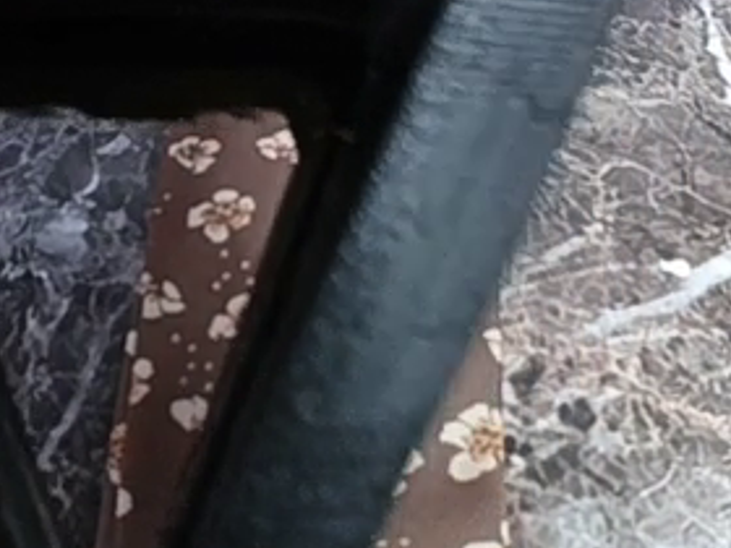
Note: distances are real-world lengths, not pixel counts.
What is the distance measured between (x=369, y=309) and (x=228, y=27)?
2.4 centimetres

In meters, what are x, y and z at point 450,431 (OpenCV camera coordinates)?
(0.013, 0.023, 0.130)

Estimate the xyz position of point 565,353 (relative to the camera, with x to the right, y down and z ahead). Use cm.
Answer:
(3.2, 1.2, 14.0)

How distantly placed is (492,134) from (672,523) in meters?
0.093

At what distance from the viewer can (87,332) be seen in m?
0.143

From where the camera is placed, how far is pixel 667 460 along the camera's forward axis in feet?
0.418

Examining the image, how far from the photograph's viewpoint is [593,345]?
0.141 m

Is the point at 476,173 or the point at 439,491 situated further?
the point at 439,491

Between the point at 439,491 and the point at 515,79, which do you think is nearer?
the point at 515,79

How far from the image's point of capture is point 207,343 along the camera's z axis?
0.452ft

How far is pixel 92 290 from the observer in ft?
0.488

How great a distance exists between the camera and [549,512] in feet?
0.403

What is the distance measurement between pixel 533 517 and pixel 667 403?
3.0cm

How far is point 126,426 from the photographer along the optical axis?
0.130m

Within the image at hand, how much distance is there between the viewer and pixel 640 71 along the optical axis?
18.5 cm

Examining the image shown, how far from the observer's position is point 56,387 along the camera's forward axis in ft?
0.447

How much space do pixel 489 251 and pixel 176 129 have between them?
13.0 cm

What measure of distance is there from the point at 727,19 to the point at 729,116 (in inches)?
1.48

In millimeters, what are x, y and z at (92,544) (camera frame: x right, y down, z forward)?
(-38, 38, 119)

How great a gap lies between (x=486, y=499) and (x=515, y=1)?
0.089 metres
